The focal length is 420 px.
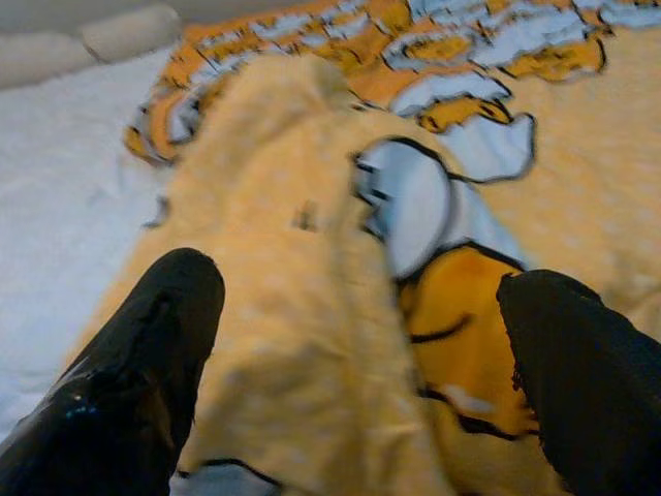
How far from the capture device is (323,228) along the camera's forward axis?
280mm

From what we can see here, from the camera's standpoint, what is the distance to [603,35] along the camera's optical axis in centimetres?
54.5

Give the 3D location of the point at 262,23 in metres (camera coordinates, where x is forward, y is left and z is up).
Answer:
(1.094, 0.176, 0.583)

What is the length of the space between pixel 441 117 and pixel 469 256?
0.241 meters

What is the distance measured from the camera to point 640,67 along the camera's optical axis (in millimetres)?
459

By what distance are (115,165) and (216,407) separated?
1.471ft

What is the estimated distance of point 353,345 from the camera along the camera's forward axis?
0.262 m

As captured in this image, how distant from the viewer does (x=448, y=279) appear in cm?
27.4

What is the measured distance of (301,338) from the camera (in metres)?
0.261

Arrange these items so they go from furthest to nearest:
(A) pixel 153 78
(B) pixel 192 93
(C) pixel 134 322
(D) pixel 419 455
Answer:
1. (A) pixel 153 78
2. (B) pixel 192 93
3. (D) pixel 419 455
4. (C) pixel 134 322

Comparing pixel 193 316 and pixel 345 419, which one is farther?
pixel 345 419

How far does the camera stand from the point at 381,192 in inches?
12.03

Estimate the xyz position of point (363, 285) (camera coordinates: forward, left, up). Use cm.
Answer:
(27.3, -2.1, -2.5)

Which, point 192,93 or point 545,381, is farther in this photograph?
point 192,93

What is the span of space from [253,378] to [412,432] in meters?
0.104

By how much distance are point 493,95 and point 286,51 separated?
0.512 m

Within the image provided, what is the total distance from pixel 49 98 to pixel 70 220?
675mm

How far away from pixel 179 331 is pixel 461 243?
0.235 m

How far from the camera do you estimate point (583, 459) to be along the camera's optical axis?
0.072 meters

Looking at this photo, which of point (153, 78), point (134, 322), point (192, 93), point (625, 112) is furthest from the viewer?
point (153, 78)

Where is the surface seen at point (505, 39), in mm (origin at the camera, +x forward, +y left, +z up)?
(617, -258, 305)

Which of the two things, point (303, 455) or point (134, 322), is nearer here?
point (134, 322)

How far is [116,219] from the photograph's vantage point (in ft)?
1.547
